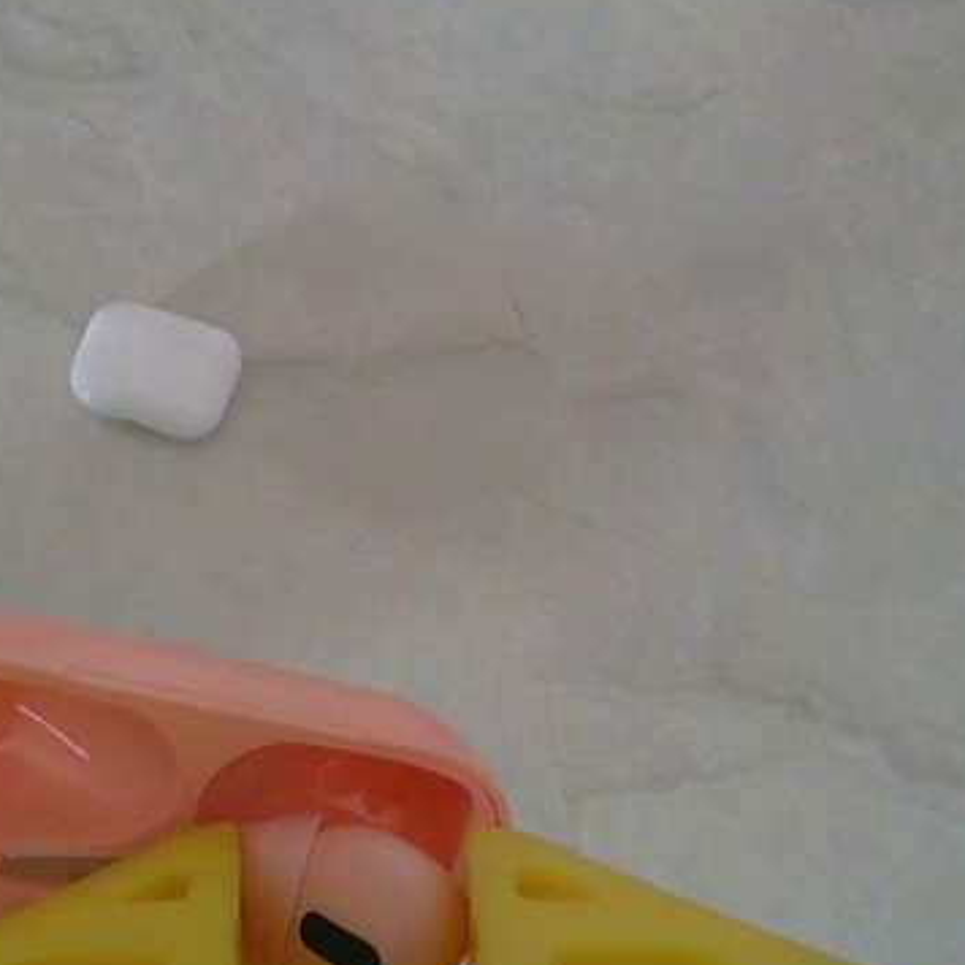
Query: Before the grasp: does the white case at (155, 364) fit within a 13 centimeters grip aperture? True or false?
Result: True
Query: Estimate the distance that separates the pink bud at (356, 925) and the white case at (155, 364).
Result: 32.4 centimeters
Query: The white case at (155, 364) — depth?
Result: 39.0 centimeters
